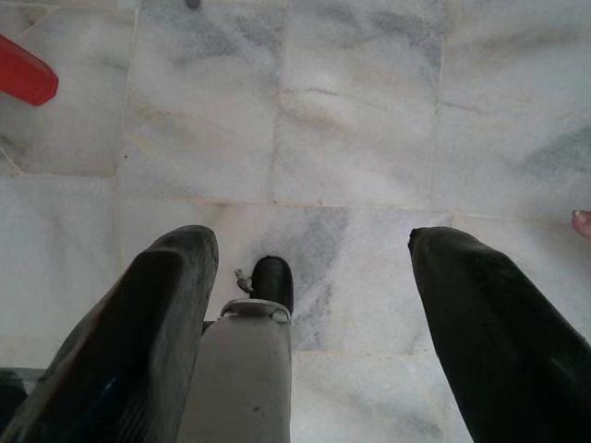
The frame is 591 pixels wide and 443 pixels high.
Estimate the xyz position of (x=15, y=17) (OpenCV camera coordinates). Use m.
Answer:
(-0.507, -0.361, 0.672)

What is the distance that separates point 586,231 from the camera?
62.2 centimetres

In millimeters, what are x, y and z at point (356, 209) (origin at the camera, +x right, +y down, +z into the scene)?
(105, -13, 641)

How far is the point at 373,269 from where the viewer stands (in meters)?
0.64

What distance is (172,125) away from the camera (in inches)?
25.83

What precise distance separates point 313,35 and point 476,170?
1.217 feet

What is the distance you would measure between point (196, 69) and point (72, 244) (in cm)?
37.8

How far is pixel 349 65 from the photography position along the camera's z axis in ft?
2.15

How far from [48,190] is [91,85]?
0.20 meters

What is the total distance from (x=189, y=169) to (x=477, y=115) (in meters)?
0.51

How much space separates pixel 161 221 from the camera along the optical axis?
0.65 metres

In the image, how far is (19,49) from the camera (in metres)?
0.61

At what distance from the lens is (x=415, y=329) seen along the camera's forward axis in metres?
0.63

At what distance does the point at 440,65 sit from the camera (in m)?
0.65

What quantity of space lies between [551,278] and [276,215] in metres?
0.49

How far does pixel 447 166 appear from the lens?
645mm

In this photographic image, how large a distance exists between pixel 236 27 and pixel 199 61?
91mm

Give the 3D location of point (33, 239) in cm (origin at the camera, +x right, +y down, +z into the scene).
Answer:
(-46.3, 3.9, 65.5)
